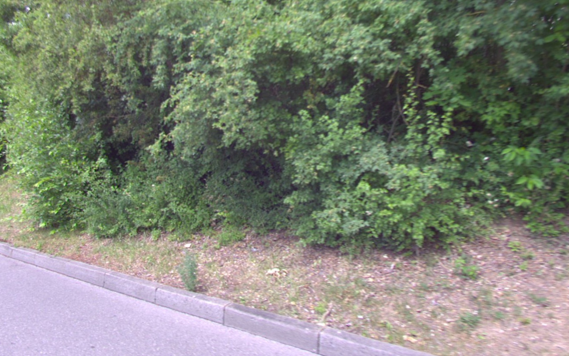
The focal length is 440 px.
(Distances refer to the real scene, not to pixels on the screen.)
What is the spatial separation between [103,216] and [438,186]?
4676 mm

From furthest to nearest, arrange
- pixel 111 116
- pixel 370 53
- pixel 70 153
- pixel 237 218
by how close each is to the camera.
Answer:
pixel 70 153 > pixel 111 116 > pixel 237 218 > pixel 370 53

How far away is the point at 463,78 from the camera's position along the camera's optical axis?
14.2ft

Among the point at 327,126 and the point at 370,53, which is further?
the point at 327,126

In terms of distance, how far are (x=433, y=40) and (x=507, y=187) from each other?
163 centimetres

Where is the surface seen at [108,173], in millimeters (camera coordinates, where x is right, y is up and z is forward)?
(-2843, 64, 6794)

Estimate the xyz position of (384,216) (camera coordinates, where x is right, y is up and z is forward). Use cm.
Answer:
(97, -36, 447)

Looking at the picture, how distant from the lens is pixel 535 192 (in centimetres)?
430

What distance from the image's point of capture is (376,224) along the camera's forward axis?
4392 millimetres

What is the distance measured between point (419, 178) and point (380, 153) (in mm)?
413

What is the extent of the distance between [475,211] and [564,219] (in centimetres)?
69

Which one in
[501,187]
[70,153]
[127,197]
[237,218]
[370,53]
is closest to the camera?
[370,53]

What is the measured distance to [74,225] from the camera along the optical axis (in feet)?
23.0

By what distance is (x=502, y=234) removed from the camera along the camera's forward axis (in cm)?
424

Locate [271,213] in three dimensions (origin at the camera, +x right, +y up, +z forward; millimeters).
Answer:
(-179, -447, 5748)

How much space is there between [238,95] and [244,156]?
2042 mm

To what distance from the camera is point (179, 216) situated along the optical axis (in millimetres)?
6214

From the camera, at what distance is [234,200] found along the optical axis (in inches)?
233

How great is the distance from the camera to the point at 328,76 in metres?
4.70

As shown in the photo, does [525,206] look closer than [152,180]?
Yes

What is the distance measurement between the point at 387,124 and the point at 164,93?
3910mm

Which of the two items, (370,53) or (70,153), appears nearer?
(370,53)

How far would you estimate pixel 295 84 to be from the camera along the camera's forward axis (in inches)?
194
